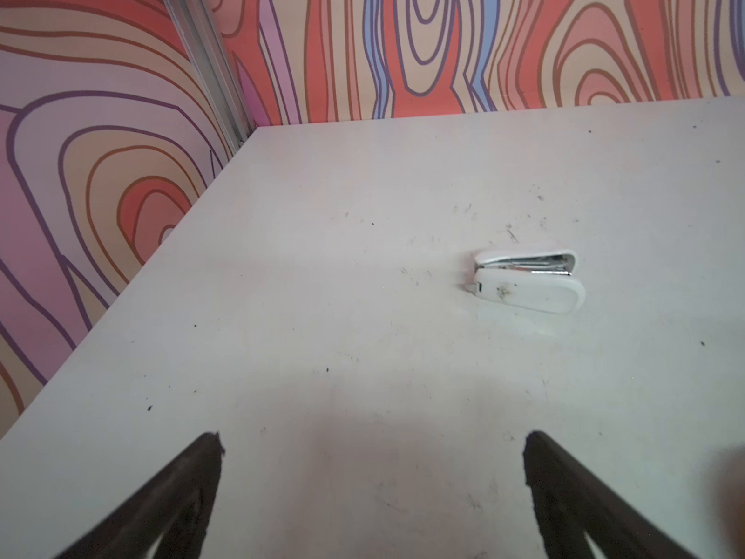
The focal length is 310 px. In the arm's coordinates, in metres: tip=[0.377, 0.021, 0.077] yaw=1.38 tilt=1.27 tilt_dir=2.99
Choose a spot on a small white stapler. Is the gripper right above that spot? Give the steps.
Small white stapler: pixel (529, 280)
Going straight down, the gripper lands at: (384, 509)
Offset right in the image ≈ 0.089 m
Offset up in the image ≈ 0.095 m
Image right, in the arm's axes = (cos(yaw), sin(yaw)) = (cos(1.38), sin(1.38)) = (0.190, 0.982)
Image up, in the arm's axes = (-sin(yaw), cos(yaw)) = (-0.982, 0.190)
Move = offset right × image right + offset up × image up = 0.089 × (0.190, 0.982) + 0.095 × (-0.982, 0.190) = (-0.076, 0.105) m
Goal = tip + move = (0.377, 0.021) + (-0.076, 0.105) = (0.301, 0.126) m
Distance to move = √((-0.076)² + 0.105²) = 0.130 m
Lined up (within 0.02 m)? 0.130 ≥ 0.02, so no
